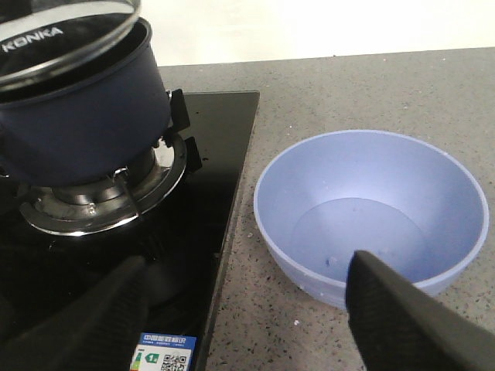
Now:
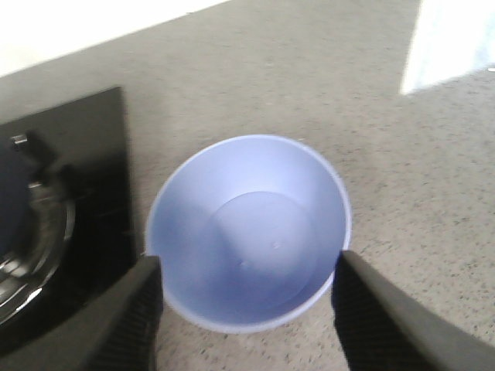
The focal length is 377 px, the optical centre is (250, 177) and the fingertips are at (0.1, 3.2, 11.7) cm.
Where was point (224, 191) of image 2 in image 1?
[334, 187]
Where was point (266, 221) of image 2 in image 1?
[371, 228]
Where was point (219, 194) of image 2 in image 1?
[328, 188]
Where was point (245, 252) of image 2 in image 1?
[342, 250]
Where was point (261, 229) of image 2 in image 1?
[364, 234]
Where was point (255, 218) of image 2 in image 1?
[360, 222]
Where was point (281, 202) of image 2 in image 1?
[394, 215]
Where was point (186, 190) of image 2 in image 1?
[297, 170]
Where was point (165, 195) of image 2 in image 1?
[276, 165]
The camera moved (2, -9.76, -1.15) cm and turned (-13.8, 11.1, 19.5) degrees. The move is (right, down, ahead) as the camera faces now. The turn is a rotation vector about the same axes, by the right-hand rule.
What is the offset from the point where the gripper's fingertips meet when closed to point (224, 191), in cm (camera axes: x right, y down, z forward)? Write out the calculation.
Match in image 1: (334, 187)
Lens distortion: small
Corrected for the turn = (334, 187) rotated by (13.8, -11.1, -19.5) degrees = (245, 81)
Disparity in y = 81 - 191 = -110 px
Pixels from centre = 81 - 177 = -96 px
Depth = (focal length * move down - pixels from centre * move ahead) / disparity = (377 * (-9.76) - (-96) * (-1.15)) / (-110) = (-3679.52 - 110.4) / (-110) = -3789.92 / (-110) = 34.5 cm
Right of the camera = (x - centre x) * depth / focal length = (224 - 250) * 34.5 / 377 = -2.4 cm
Down from the camera = (y - centre y) * depth / focal length = (191 - 177) * 34.5 / 377 = 1.3 cm
Offset = (right, down, depth) - fingertips = (-2.4, 1.3, 34.5) - (0.1, 3.2, 11.7) = (-2.5, -1.9, 22.8) cm
Between the fingers? no
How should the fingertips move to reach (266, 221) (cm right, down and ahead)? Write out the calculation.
Match in image 1: (371, 228)
Lens distortion: small
Corrected for the turn = (371, 228) rotated by (13.8, -11.1, -19.5) degrees = (290, 108)
Disparity in y = 108 - 221 = -113 px
Pixels from centre = 108 - 177 = -69 px
Depth = (focal length * move down - pixels from centre * move ahead) / disparity = (377 * (-9.76) - (-69) * (-1.15)) / (-113) = (-3679.52 - 79.35) / (-113) = -3758.87 / (-113) = 33.3 cm
Right of the camera = (x - centre x) * depth / focal length = (266 - 250) * 33.3 / 377 = 1.4 cm
Down from the camera = (y - centre y) * depth / focal length = (221 - 177) * 33.3 / 377 = 3.9 cm
Offset = (right, down, depth) - fingertips = (1.4, 3.9, 33.3) - (0.1, 3.2, 11.7) = (1.3, 0.7, 21.6) cm
Between the fingers? no
